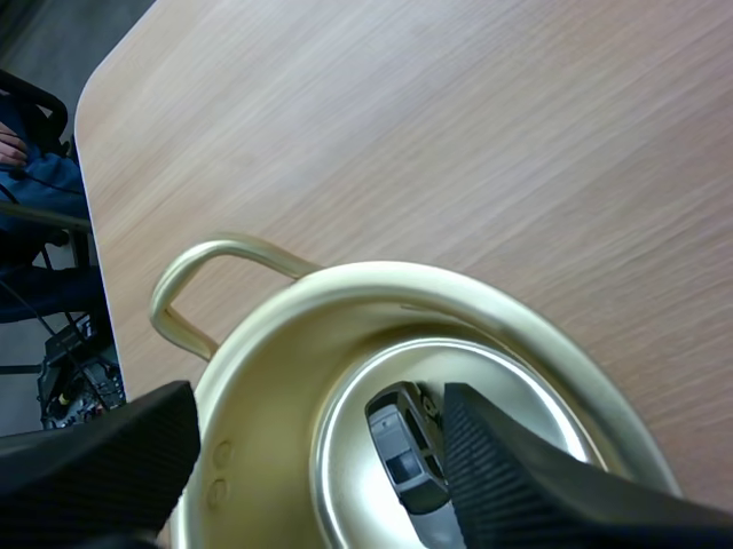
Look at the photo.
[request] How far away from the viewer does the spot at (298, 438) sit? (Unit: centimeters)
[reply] About 18.9 centimeters from the camera.
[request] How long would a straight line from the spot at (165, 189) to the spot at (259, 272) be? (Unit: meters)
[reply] Around 0.106 meters, point to point.
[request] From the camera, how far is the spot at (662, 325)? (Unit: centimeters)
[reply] Around 15.1 centimeters.
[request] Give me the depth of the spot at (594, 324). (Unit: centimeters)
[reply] About 16.3 centimeters.
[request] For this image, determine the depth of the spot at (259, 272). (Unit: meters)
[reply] I'd say 0.243 meters.
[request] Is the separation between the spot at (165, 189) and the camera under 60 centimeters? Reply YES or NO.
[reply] YES
